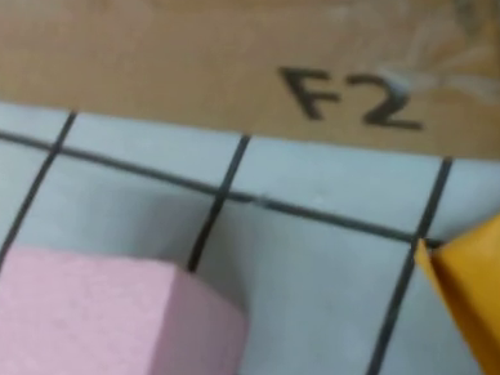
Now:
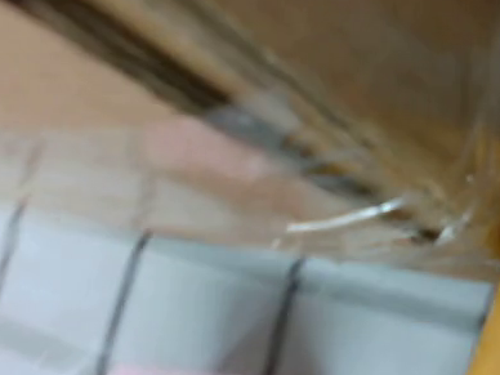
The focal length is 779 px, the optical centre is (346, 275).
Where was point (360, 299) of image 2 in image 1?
[295, 211]
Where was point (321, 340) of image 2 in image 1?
[249, 253]
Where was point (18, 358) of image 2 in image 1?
out of view
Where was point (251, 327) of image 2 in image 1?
[171, 239]
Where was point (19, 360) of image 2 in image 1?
out of view
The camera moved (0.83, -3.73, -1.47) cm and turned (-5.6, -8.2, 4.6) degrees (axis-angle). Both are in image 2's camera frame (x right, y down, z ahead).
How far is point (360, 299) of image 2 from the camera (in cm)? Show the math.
In image 1: (295, 211)
Lens distortion: small
With the camera's turn undone = (295, 211) rotated by (5.6, 8.2, -4.6) degrees = (399, 133)
Shift in y = 133 − 299 = -166 px
Pixels from centre = 133 − 275 = -142 px
Depth = (focal length × move down − pixels from centre × move ahead) / shift = (779 × (-3.73) − (-142) × (-1.47)) / (-166) = (-2905.67 − 208.74) / (-166) = -3114.41 / (-166) = 18.8 cm
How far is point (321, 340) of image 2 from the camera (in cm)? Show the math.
In image 1: (249, 253)
Lens distortion: small
With the camera's turn undone = (249, 253) rotated by (5.6, 8.2, -4.6) degrees = (356, 180)
Shift in y = 180 − 340 = -160 px
Pixels from centre = 180 − 275 = -95 px
Depth = (focal length × move down − pixels from centre × move ahead) / shift = (779 × (-3.73) − (-95) × (-1.47)) / (-160) = (-2905.67 − 139.65) / (-160) = -3045.32 / (-160) = 19.0 cm
